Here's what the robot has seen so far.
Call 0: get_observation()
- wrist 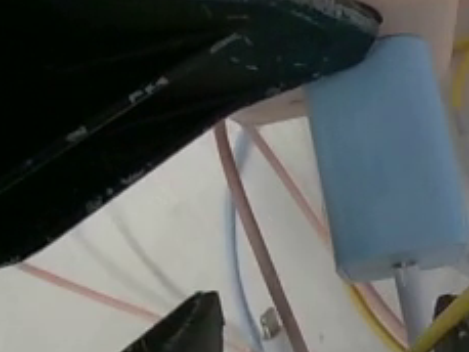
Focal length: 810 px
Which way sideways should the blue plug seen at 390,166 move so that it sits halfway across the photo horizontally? left
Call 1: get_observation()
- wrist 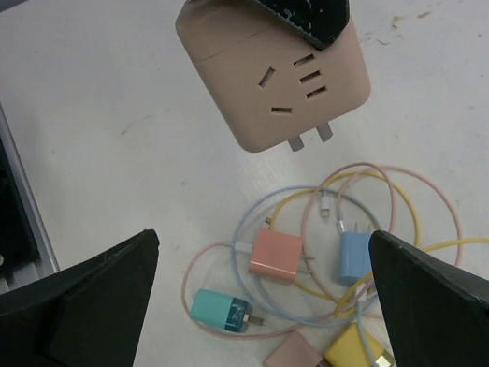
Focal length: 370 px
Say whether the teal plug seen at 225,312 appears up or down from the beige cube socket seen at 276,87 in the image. down
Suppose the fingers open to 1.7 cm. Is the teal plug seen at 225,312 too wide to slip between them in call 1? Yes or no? yes
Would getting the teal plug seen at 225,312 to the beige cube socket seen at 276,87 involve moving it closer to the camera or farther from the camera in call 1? closer
